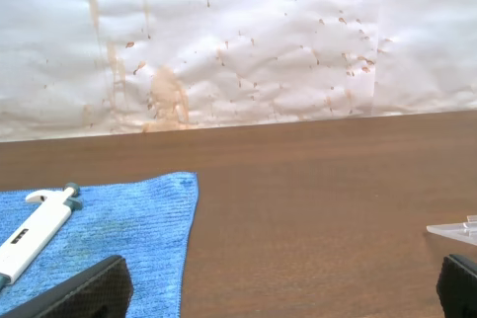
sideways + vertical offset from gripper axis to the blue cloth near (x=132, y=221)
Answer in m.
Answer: 0.185 m to the left, 0.164 m down.
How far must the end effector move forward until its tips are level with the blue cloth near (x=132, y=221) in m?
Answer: 0.222 m.
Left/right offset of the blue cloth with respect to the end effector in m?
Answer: 0.185 m to the left.
